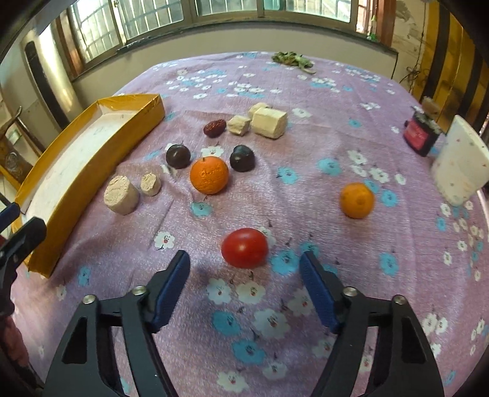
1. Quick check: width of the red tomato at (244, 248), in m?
0.032 m
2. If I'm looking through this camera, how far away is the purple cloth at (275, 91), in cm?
28.3 cm
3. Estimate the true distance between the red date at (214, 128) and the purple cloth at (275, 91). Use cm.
15.9 cm
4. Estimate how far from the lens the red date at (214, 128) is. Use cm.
20.7 cm
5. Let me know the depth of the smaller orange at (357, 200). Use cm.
13.4 cm
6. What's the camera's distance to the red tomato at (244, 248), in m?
0.118 m
